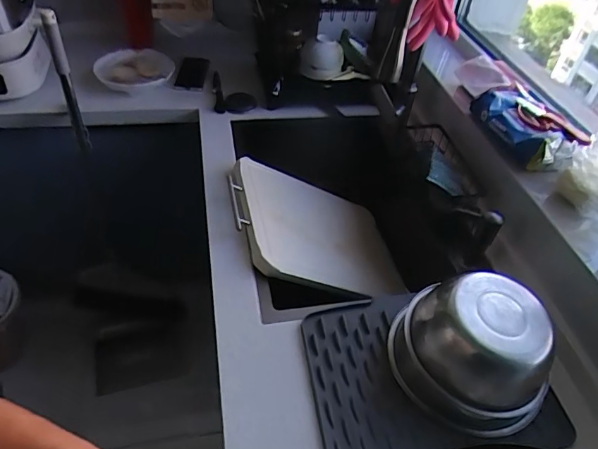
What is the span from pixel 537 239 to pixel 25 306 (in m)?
1.412

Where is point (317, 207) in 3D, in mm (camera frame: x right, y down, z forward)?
(41, -38, 1005)

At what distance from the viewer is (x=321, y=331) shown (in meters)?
0.732

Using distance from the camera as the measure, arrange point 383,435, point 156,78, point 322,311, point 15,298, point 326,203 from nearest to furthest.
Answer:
point 383,435 < point 322,311 < point 326,203 < point 156,78 < point 15,298

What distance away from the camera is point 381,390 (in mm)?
687

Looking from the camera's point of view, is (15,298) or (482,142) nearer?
(482,142)

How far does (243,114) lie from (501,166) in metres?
0.619

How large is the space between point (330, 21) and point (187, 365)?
1078 mm

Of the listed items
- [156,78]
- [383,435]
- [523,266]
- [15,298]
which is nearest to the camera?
[383,435]

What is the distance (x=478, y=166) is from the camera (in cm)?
93.0

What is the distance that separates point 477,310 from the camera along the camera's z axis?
2.043 ft

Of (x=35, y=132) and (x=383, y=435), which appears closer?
(x=383, y=435)

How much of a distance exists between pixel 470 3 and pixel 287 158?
66.8 centimetres

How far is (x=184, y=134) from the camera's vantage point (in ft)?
3.955

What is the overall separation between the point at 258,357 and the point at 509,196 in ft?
1.790

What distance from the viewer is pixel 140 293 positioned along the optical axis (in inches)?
55.57

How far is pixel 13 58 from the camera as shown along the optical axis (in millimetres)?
1050

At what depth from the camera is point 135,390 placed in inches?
57.49

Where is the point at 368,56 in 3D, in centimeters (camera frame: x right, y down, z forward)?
(18.6, -45.0, 123.6)

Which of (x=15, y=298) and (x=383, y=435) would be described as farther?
(x=15, y=298)

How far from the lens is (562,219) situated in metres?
0.831

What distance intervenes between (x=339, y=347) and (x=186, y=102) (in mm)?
768

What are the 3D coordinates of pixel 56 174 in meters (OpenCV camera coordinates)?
(-0.647, -0.133, 1.232)
